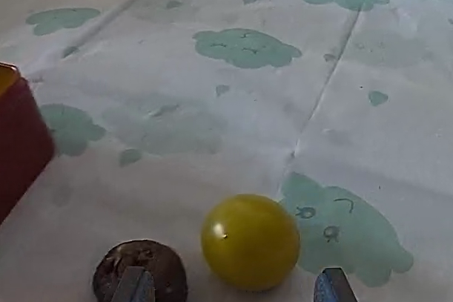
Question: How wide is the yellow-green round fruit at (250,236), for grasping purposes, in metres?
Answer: 0.036 metres

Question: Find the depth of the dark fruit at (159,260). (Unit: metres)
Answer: 0.164 metres

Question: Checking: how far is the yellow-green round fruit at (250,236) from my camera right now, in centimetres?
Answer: 15.6 centimetres

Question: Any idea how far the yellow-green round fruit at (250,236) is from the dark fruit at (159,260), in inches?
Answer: 1.4 inches

